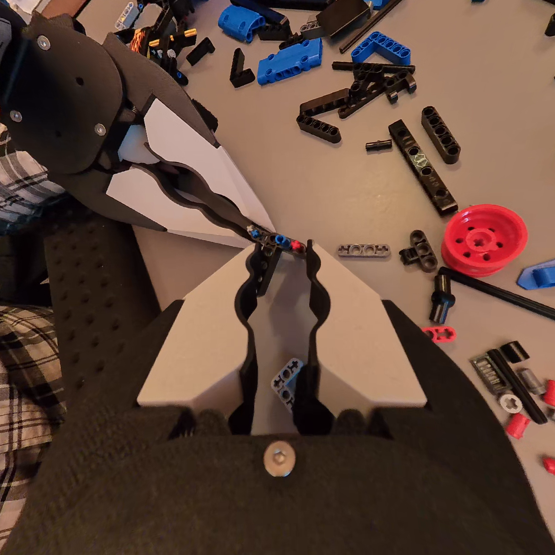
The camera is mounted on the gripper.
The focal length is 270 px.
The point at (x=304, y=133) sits 20.5 centimeters from the camera.
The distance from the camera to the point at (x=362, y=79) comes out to 18.9 centimeters.
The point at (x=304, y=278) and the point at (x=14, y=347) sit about 30.3 centimeters from each other.
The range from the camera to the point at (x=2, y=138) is 23.0 centimeters.
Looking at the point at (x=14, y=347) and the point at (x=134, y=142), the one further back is the point at (x=14, y=347).
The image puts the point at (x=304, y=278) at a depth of 17.6 centimeters.
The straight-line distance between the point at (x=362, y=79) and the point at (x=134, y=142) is 16.2 centimeters.
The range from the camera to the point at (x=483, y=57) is 15.9 centimeters.
